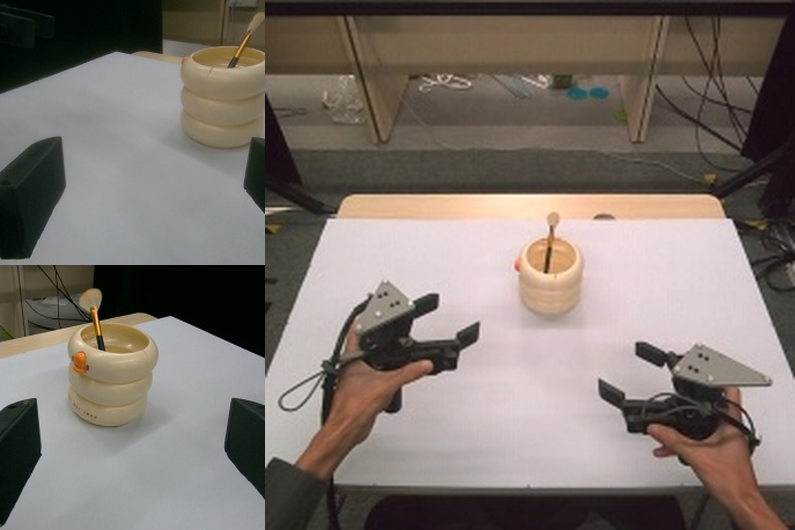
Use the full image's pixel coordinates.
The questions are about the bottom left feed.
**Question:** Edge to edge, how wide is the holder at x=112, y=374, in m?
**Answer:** 0.093 metres

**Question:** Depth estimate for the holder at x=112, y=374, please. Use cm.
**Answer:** 25.5 centimetres

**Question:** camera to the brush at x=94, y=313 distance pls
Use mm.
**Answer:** 288 millimetres

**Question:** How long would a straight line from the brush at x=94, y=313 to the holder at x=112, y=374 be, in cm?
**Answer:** 8.3 centimetres

